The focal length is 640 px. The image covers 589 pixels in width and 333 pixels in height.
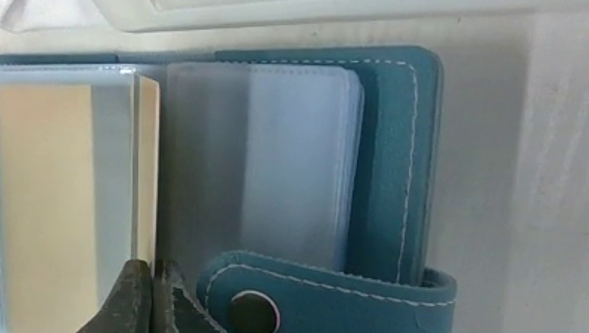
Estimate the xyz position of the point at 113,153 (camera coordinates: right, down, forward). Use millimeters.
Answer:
(-50, -4, 173)

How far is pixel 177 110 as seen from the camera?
17.2 centimetres

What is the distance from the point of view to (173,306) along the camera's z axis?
0.350ft

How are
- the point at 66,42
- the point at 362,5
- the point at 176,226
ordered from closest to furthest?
the point at 362,5
the point at 176,226
the point at 66,42

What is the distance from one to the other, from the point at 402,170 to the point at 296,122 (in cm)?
2.6

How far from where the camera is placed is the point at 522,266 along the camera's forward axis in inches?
5.81

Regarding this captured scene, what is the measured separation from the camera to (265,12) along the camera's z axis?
133mm

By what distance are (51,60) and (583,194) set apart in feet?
0.48

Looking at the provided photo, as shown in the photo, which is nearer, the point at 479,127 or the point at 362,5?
the point at 362,5

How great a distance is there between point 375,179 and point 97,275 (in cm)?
8.3

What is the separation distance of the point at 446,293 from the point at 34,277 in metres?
0.12

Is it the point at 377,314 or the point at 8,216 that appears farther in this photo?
the point at 8,216

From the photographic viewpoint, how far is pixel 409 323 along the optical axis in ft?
0.43

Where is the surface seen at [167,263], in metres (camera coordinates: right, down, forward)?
(-0.027, 0.021, 0.136)

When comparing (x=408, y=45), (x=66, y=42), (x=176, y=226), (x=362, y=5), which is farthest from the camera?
(x=66, y=42)

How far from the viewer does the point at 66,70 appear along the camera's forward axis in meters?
0.18

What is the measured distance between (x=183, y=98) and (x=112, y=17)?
34 mm

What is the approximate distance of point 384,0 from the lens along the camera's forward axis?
12.3 centimetres

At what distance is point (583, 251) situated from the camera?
143mm

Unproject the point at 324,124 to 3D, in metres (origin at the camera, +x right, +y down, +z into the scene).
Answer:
(0.006, -0.009, 0.150)

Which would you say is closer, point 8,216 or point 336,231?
point 336,231

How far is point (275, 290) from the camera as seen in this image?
0.452ft

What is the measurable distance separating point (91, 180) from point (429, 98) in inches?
3.68
